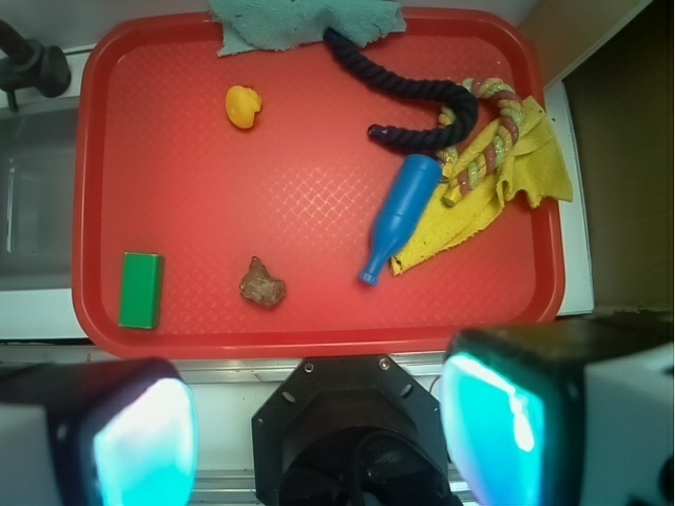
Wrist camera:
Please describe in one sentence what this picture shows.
The picture shows a red tray, viewed from above, holding cloths, ropes, a blue bottle, a green block, a small yellow object and a brown lump, with parts of a gripper visible at the bottom.

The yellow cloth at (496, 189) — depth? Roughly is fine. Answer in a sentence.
Looking through the camera, the yellow cloth at (496, 189) is about 292 millimeters away.

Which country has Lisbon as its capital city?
Portugal

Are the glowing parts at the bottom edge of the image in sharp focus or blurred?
Blurred

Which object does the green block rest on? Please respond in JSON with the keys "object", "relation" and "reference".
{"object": "green block", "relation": "on", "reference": "red tray"}

